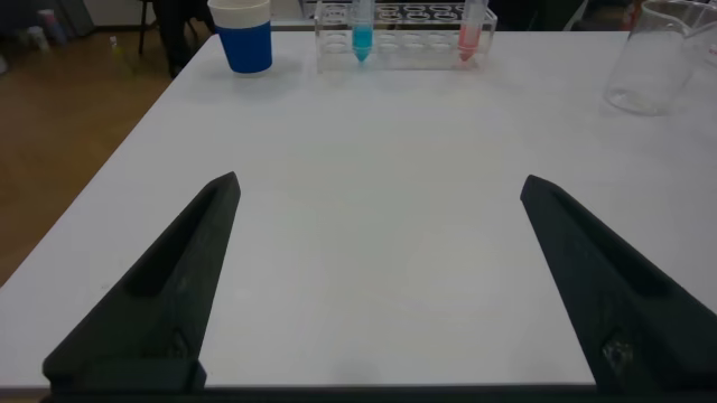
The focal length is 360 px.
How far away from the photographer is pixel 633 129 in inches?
15.79

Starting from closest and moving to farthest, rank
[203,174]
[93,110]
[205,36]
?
[203,174] → [93,110] → [205,36]

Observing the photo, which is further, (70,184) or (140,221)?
(70,184)

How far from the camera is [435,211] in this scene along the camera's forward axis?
1.013 feet

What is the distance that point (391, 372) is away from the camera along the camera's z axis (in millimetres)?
213

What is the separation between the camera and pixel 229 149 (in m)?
0.37

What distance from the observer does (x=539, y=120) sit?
41.6 centimetres

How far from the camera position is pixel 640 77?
399 millimetres

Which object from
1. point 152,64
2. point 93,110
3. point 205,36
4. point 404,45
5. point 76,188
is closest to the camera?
point 404,45

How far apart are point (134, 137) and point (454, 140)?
0.35 metres

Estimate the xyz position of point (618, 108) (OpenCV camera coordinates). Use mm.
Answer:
(321, -111, 431)

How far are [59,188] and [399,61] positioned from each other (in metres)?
1.54

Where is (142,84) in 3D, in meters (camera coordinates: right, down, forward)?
(-1.200, -0.664, 2.058)

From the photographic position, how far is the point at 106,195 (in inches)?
12.78

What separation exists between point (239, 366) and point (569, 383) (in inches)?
7.63

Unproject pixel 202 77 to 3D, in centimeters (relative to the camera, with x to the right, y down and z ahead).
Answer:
(-20.6, -16.9, 49.5)

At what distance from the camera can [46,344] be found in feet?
0.74

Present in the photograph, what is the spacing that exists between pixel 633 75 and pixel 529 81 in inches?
4.58

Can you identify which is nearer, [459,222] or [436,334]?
[436,334]

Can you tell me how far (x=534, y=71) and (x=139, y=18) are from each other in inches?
121.07

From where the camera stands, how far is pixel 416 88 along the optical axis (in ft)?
1.54

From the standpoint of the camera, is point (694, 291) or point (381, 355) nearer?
point (381, 355)

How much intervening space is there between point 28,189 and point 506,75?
5.800ft
